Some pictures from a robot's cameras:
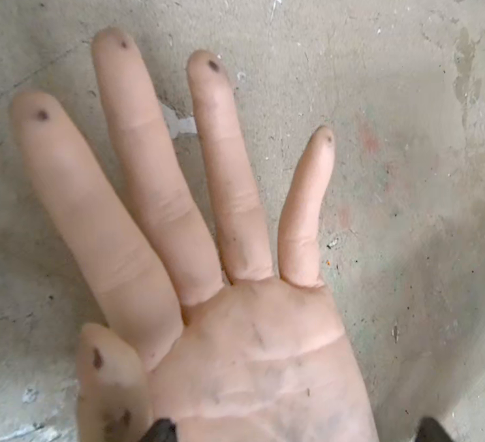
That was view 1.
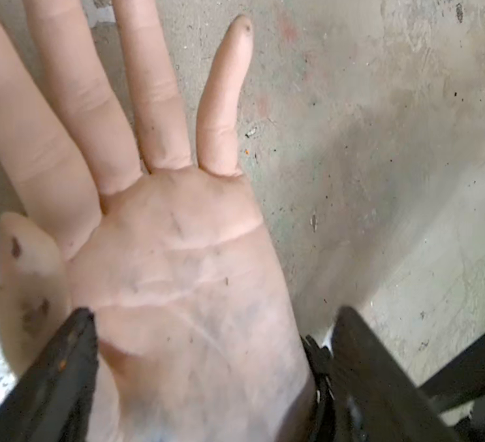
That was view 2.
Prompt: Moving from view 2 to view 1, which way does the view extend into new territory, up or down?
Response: up

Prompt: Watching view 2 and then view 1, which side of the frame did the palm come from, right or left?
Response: left

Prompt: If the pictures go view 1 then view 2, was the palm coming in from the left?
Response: no

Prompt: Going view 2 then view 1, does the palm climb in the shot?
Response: no

